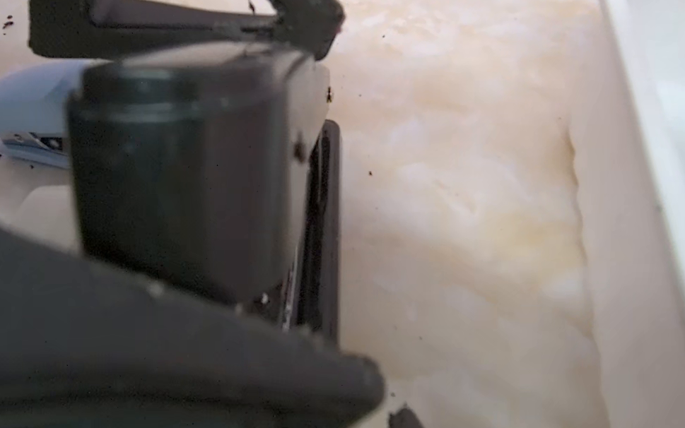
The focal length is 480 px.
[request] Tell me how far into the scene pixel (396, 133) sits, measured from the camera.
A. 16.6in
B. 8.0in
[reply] B
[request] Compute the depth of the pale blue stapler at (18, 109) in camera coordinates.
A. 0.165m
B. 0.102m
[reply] A
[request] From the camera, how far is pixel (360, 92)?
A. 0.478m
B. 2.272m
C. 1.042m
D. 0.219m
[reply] D
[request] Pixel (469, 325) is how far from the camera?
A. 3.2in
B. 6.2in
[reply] B
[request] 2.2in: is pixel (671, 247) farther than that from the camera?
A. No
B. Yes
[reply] B
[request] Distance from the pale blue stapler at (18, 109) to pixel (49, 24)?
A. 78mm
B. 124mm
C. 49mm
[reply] A
